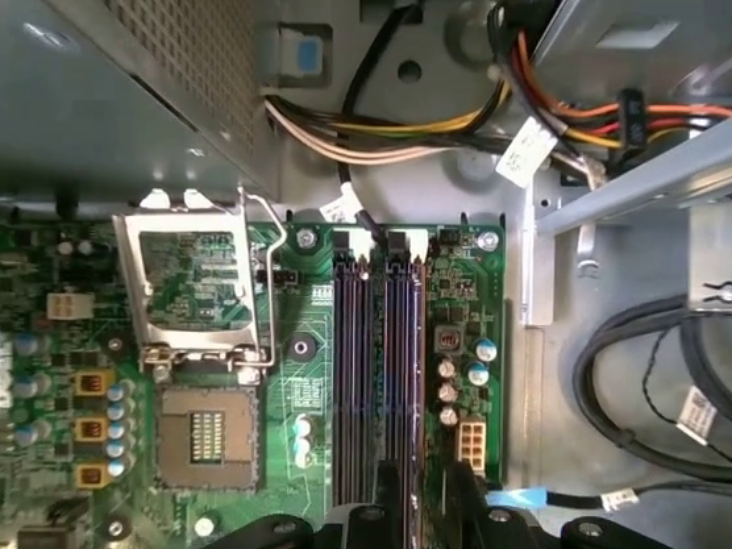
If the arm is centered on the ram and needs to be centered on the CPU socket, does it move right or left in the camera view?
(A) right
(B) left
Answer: (B) left
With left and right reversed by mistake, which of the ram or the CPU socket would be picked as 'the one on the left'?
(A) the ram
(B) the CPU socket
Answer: (A) the ram
